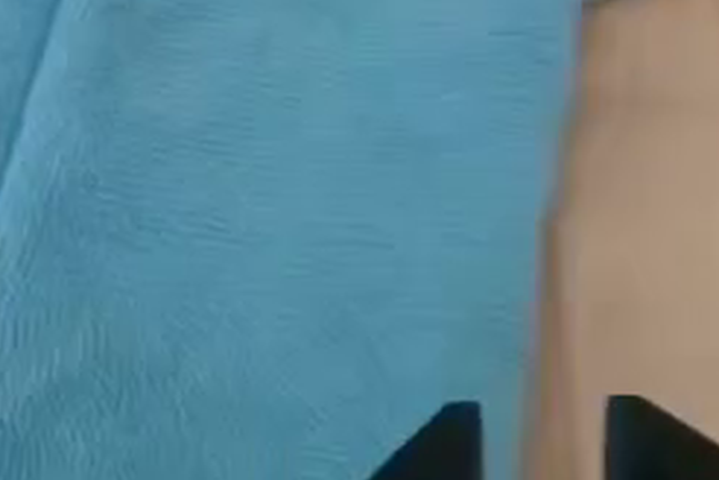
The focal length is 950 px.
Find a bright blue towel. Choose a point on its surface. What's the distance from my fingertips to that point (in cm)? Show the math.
Where the fingertips would meet: pixel (537, 441), depth ≈ 11.0 cm
Bright blue towel: pixel (249, 285), depth ≈ 16.8 cm
Forward = object depth - fingertip depth = 16.8 - 11.0 = 5.8 cm
Right of the fingertips ≈ -4.6 cm
Down from the fingertips ≈ -1.7 cm
Straight-line distance = √(forward² + right² + down²) = √(5.8² + (-4.6)² + (-1.7)²) = 7.6 cm
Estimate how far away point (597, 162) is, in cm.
20.6
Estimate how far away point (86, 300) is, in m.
0.16
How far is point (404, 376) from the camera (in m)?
0.17
